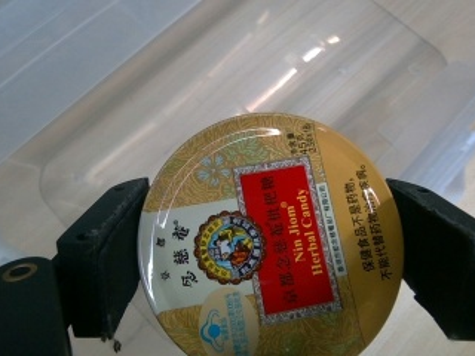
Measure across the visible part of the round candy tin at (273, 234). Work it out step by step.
True span ≈ 6.5 cm
Edge pixels: (140, 234), (401, 234)
Span in the image = 401 - 140 = 261 px
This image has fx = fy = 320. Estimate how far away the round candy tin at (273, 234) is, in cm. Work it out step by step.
Distance = focal length × true span / span in the image = 320 × 6.5 / 261 = 8.0 cm
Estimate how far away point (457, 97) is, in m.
0.254
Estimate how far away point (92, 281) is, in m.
0.066
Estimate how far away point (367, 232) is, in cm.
8.0
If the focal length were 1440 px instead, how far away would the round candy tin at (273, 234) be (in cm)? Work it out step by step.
Distance = focal length × true span / span in the image = 1440 × 6.5 / 261 = 35.9 cm
